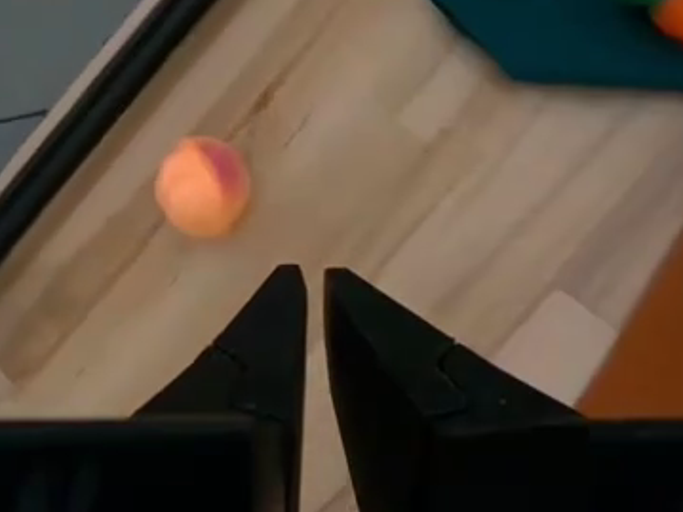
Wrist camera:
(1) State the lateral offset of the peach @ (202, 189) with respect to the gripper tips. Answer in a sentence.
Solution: The lateral shift required before the jaws line up with the peach @ (202, 189) is 4.0 cm left.
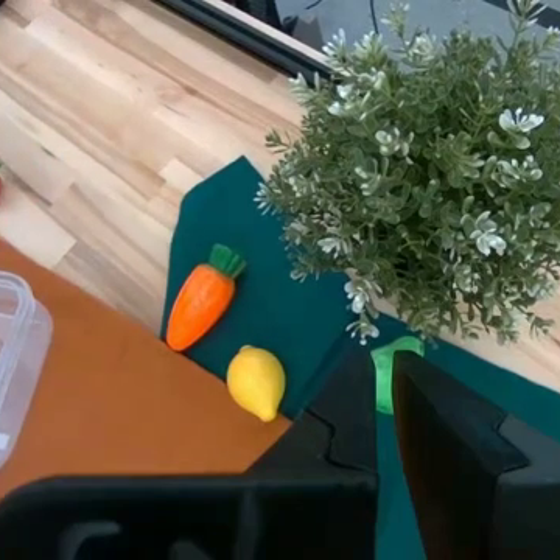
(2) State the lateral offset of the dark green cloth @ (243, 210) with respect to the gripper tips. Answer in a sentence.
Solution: The lateral shift required before the jaws line up with the dark green cloth @ (243, 210) is 8.3 cm left.
